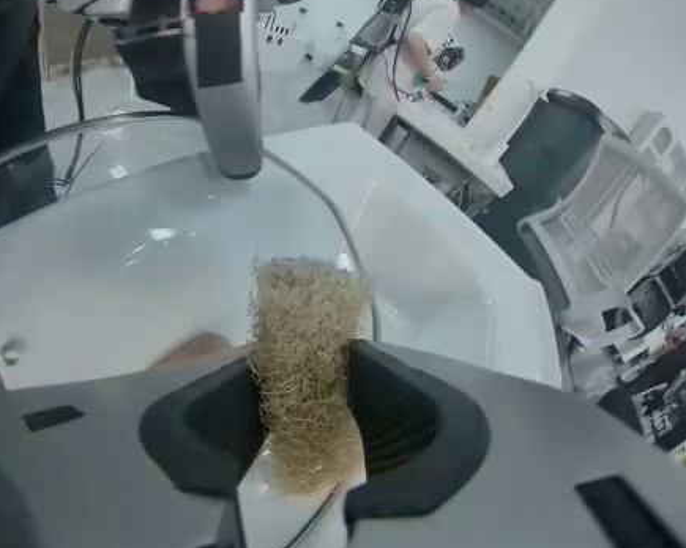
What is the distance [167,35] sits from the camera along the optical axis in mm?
59

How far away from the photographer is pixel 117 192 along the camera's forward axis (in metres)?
0.095

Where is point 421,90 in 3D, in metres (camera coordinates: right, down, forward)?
(0.398, -0.840, 0.891)

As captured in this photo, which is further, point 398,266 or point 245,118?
point 398,266

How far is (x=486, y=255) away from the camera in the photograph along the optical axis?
29.6 cm

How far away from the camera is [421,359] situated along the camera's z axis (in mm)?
90

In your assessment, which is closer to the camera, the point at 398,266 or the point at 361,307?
the point at 361,307

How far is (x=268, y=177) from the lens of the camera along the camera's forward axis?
17.5cm

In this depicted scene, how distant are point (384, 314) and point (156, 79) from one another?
12.00 inches

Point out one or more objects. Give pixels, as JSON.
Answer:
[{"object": "glass lid", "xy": [84, 259]}, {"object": "tan fibre scrubber", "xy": [308, 336]}]

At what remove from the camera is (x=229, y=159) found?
0.093 metres

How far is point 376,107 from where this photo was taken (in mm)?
954

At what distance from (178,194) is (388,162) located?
10.41 inches

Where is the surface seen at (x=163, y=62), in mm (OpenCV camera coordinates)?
(-93, -106, 71)

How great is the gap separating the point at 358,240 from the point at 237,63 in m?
0.240

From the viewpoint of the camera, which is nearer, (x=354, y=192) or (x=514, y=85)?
(x=354, y=192)

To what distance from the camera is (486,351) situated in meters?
0.212

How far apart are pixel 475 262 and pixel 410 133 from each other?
0.688 m
